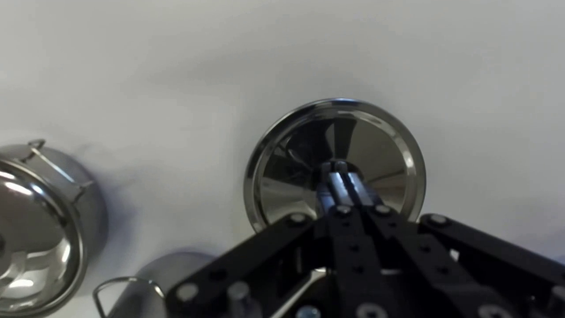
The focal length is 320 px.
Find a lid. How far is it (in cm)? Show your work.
Pixel: (382, 155)
Endpoints: (246, 168), (422, 156)
Size in the image = sqrt((422 - 246)**2 + (168 - 156)**2) = 176 px
Physical size ~ 9.9 cm
Depth = focal length * physical size / size in the image = 320 * 9.9 / 176 = 18.0 cm
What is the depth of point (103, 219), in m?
0.199
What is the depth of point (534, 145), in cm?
19.1
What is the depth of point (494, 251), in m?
0.104
